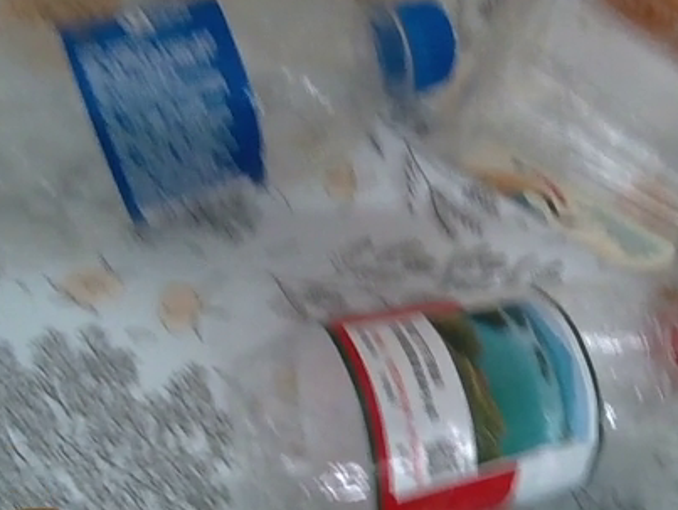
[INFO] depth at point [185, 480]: 21 centimetres
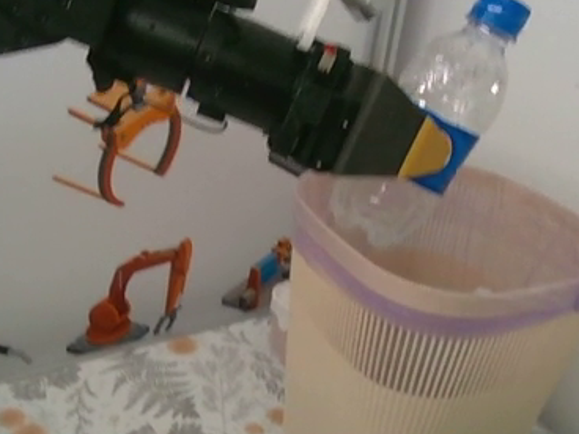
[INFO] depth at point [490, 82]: 37 centimetres
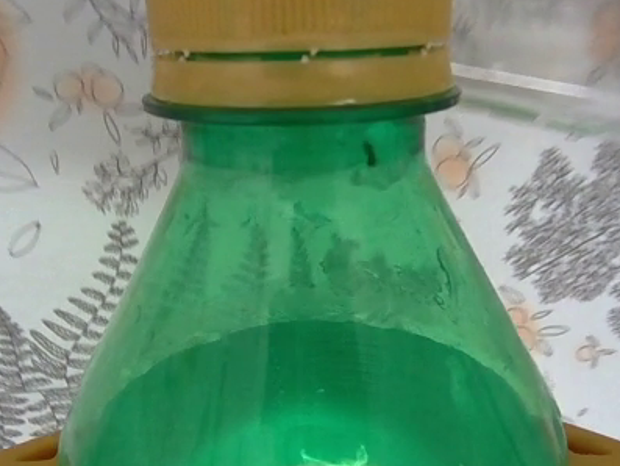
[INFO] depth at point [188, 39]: 6 centimetres
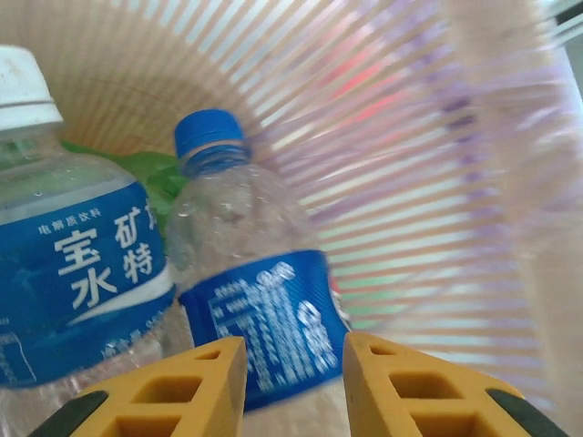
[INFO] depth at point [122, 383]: 6 centimetres
